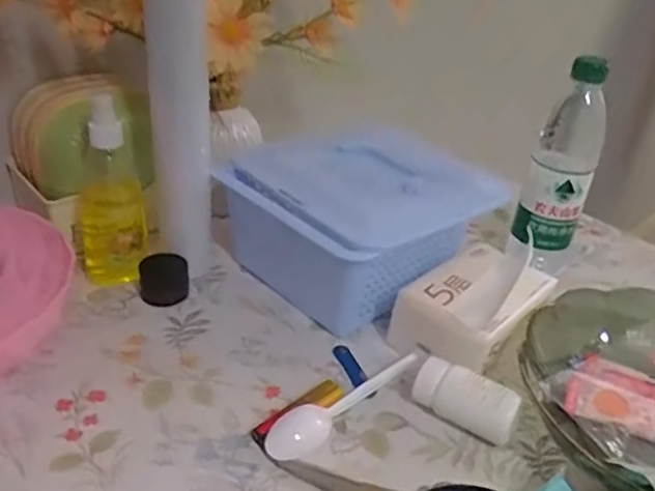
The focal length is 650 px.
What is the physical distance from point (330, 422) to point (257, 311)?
0.156m

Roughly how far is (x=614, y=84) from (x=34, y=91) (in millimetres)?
1580

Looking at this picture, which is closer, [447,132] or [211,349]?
[211,349]

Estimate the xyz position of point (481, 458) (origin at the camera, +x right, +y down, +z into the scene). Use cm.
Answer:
(11.4, 15.8, 47.9)

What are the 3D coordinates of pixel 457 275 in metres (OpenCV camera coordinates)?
(0.112, 0.025, 0.555)

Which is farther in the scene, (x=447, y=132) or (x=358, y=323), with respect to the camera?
(x=447, y=132)

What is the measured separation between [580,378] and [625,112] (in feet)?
4.990

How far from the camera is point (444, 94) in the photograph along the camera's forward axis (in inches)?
44.63

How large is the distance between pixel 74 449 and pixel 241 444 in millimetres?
118

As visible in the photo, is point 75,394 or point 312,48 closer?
point 75,394

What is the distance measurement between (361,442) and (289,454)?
0.187ft

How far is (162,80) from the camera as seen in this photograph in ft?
1.819

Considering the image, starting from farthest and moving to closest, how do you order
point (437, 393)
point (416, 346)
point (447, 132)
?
point (447, 132), point (416, 346), point (437, 393)

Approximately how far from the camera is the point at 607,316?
0.589 m

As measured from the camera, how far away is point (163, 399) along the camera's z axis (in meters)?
0.499

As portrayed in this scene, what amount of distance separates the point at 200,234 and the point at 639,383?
16.63 inches

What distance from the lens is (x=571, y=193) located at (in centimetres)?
63.5

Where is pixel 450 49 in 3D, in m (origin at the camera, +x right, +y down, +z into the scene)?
(0.197, -0.315, 1.037)

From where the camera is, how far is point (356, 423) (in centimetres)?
49.7

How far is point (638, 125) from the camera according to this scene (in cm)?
184.9

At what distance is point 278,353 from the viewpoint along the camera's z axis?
0.557m

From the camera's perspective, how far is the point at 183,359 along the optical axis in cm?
53.8

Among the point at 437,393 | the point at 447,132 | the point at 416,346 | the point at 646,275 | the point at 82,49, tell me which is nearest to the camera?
the point at 437,393
